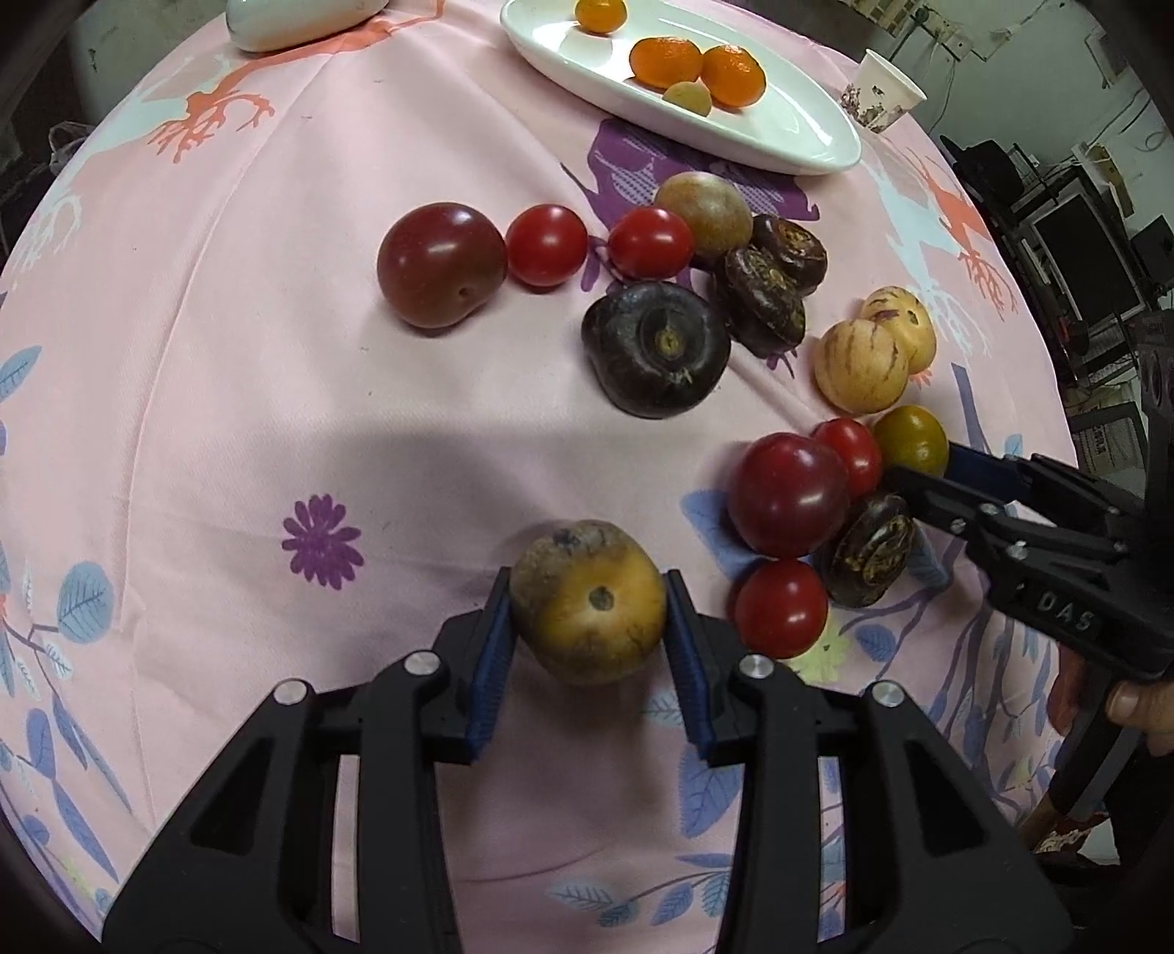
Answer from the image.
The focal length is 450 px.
(1) How far should the jaws open to grab the brown-yellow round fruit? Roughly is fine. Don't use digits.
Solution: four centimetres
(2) How far from the camera would you say the brown-yellow round fruit is? Roughly is fine. Don't use digits.
Solution: ten centimetres
